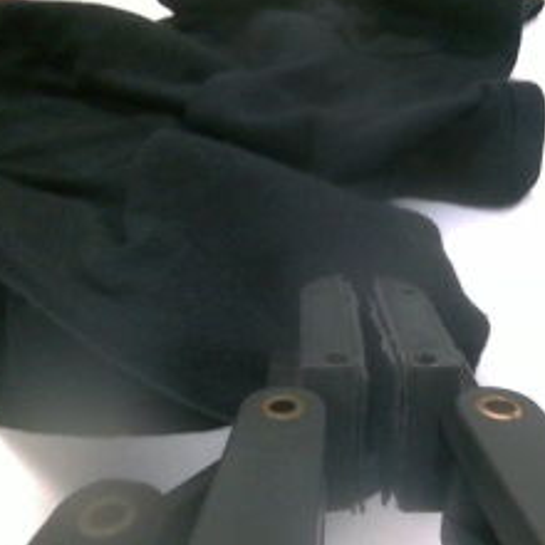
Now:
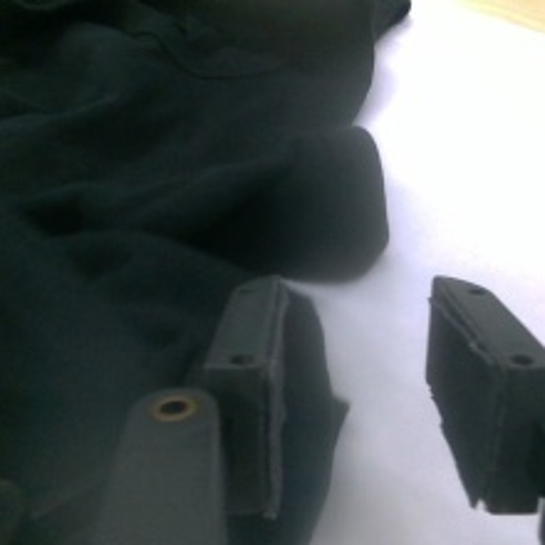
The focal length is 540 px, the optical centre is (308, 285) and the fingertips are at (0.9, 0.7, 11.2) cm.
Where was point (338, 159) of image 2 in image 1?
[516, 101]
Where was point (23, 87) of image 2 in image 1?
[226, 53]
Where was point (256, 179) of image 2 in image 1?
[445, 115]
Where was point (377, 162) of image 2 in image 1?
[543, 108]
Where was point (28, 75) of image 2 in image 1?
[224, 46]
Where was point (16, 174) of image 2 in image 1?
[254, 104]
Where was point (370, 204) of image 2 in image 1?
[534, 140]
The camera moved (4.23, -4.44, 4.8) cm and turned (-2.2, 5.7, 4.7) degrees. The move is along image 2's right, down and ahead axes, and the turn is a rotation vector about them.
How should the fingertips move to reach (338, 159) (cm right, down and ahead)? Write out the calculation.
Same point in image 1: (516, 101)
Lens distortion: small
With the camera's turn undone = (516, 101) rotated by (2.2, -5.7, -4.7) degrees = (443, 70)
Parallax in x = 443 - 338 = 105 px
Pixels from centre = 443 - 308 = 135 px
Depth = (focal length × move right - pixels from centre × move ahead) / parallax = (540 × 4.23 - 135 × 4.8) / 105 = (2284.2 - 648) / 105 = 1636.2 / 105 = 15.6 cm
Right of the camera = (x - centre x) × depth / focal length = (338 - 308) × 15.6 / 540 = 0.9 cm
Down from the camera = (y - centre y) × depth / focal length = (159 - 285) × 15.6 / 540 = -3.6 cm
From the fingertips = (right, down, depth) - fingertips = (0.9, -3.6, 15.6) - (0.9, 0.7, 11.2) = (0.0, -4.3, 4.4) cm
Would closing now pinch that exact spot? no
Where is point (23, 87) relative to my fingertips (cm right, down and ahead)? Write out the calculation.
Same point in image 1: (226, 53)
Lens distortion: small
With the camera's turn undone = (226, 53) rotated by (2.2, -5.7, -4.7) degrees = (148, 33)
Parallax in x = 148 - 23 = 125 px
Pixels from centre = 148 - 308 = -160 px
Depth = (focal length × move right - pixels from centre × move ahead) / parallax = (540 × 4.23 - (-160) × 4.8) / 125 = (2284.2 - (-768)) / 125 = 3052.2 / 125 = 24.4 cm
Right of the camera = (x - centre x) × depth / focal length = (23 - 308) × 24.4 / 540 = -12.9 cm
Down from the camera = (y - centre y) × depth / focal length = (87 - 285) × 24.4 / 540 = -8.9 cm
From the fingertips = (right, down, depth) - fingertips = (-12.9, -8.9, 24.4) - (0.9, 0.7, 11.2) = (-13.8, -9.6, 13.2) cm
Would closing now pinch that exact spot? no
